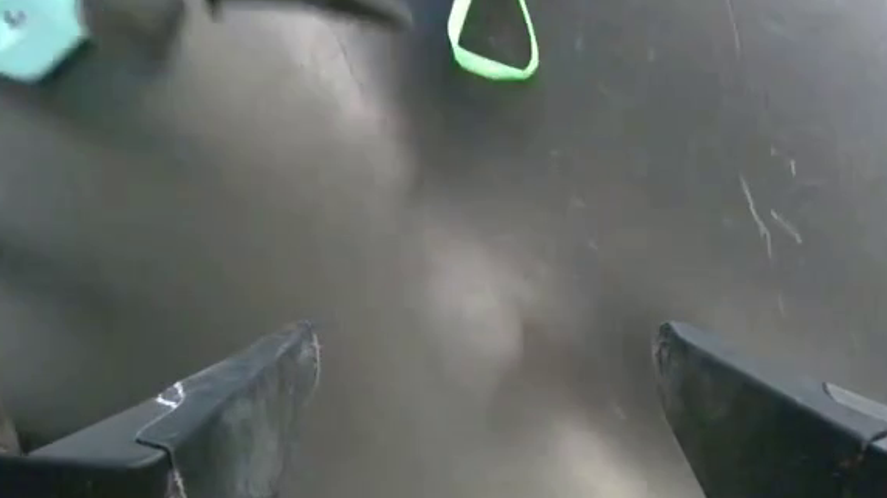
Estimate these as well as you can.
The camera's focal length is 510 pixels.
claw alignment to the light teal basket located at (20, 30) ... 28.8 centimeters to the left, 8.3 centimeters up.
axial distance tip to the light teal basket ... 26.0 centimeters.
